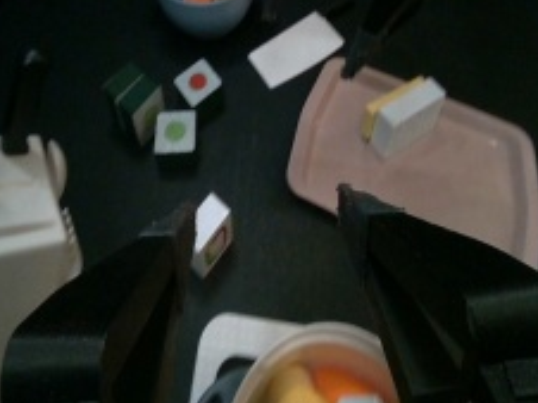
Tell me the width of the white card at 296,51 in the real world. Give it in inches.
I'd put it at 1.8 inches.
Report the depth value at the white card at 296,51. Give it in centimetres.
42.0 centimetres.
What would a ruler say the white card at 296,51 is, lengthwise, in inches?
Estimated 4.0 inches.
